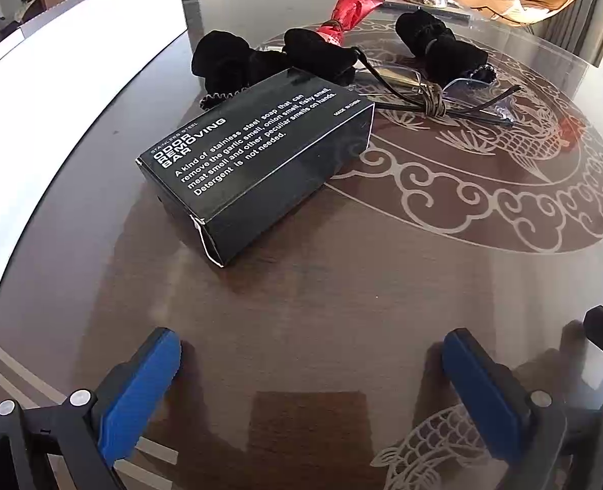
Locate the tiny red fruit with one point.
not visible
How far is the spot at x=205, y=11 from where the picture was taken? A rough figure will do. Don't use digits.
three hundred fifty-nine millimetres
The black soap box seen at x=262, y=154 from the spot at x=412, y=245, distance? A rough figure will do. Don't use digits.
seventy-eight millimetres
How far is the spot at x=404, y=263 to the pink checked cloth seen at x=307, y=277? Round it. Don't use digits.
not visible
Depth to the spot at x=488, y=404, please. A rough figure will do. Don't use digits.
seventy millimetres
